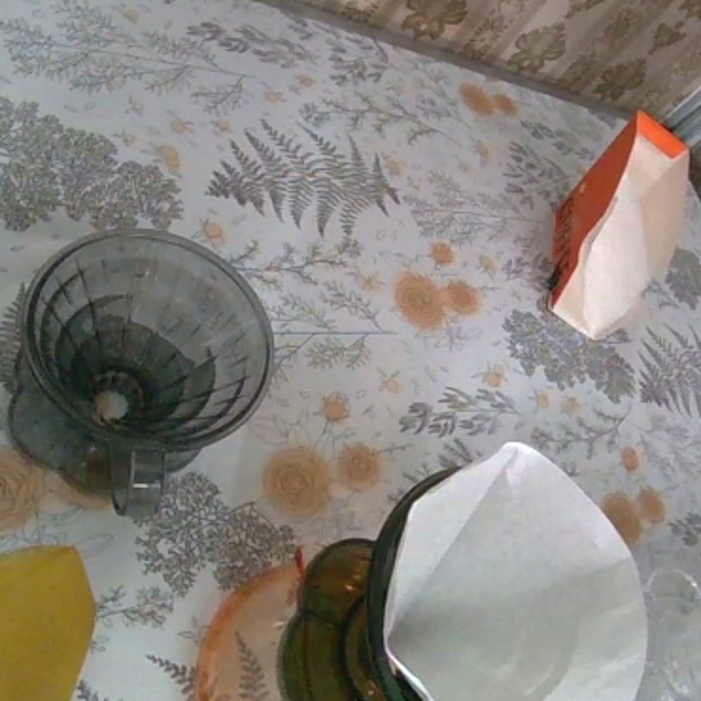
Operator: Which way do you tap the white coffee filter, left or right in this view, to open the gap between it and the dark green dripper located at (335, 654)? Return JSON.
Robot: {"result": "right"}
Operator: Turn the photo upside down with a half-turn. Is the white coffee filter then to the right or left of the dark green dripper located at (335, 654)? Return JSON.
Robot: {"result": "left"}
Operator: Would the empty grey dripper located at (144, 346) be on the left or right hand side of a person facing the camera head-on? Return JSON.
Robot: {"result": "right"}
